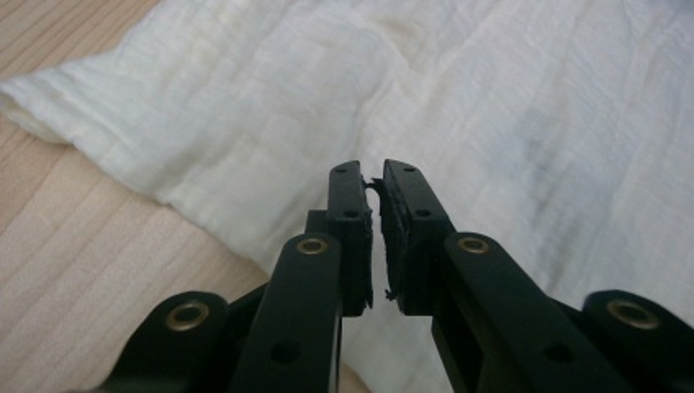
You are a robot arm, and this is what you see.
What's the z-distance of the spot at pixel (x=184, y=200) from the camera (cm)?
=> 12.4 centimeters
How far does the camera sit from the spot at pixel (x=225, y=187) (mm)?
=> 126 millimeters
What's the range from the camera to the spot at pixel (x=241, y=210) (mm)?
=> 125 millimeters
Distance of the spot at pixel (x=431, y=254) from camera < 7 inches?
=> yes
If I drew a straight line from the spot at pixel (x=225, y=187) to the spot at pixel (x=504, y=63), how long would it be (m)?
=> 0.129 meters
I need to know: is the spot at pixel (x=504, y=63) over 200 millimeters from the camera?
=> no
